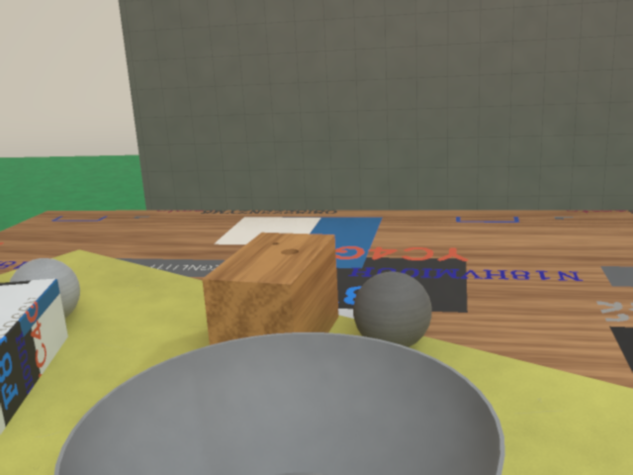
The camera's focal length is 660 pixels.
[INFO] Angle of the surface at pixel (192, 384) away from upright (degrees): 18
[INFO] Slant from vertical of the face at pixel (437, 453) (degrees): 35
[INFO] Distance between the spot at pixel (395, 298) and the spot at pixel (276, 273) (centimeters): 5.8
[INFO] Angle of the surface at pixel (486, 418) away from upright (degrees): 8
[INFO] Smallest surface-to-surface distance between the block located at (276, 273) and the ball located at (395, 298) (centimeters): 1.8
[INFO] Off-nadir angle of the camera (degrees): 73
